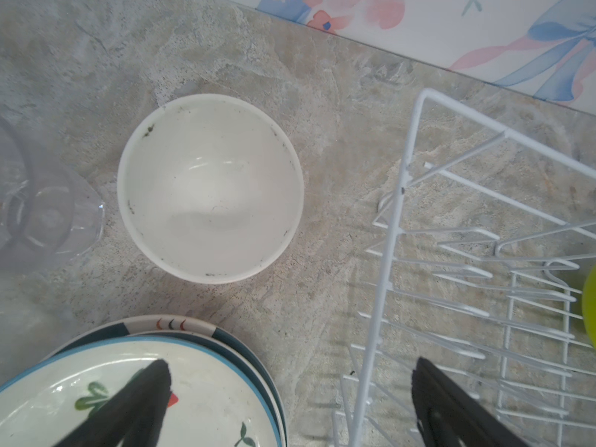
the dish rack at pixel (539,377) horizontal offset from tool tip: 28.5 centimetres to the right.
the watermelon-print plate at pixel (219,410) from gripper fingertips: 12.2 centimetres.
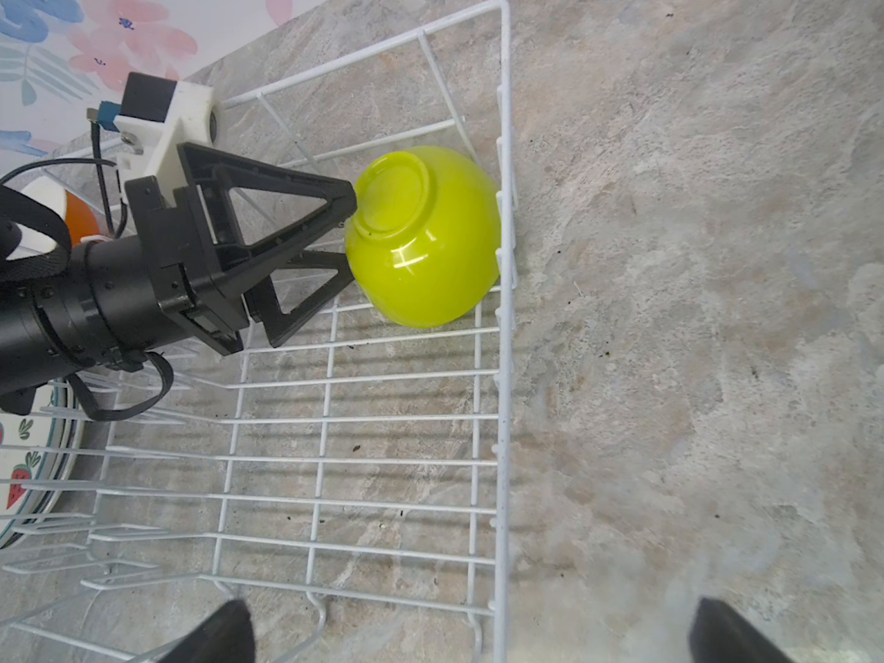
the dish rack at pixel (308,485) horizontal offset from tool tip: 11.7 centimetres to the left.
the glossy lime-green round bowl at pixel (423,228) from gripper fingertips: 20.6 centimetres.
